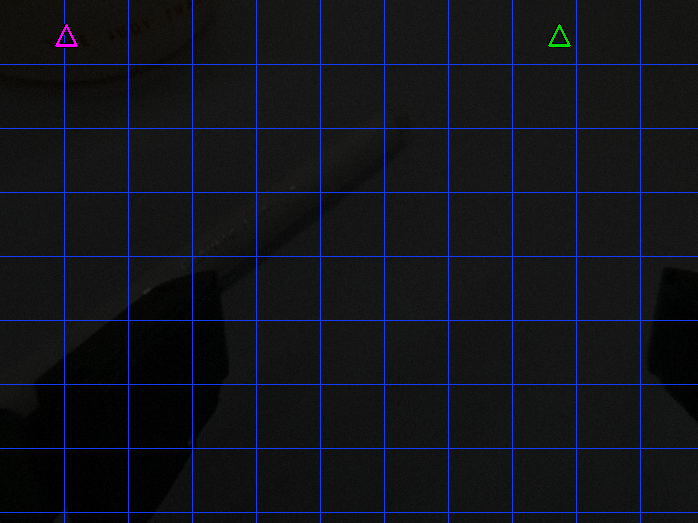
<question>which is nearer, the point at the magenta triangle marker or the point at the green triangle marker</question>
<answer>the point at the magenta triangle marker</answer>
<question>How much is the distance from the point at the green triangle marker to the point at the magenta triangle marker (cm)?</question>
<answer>19.3 cm</answer>
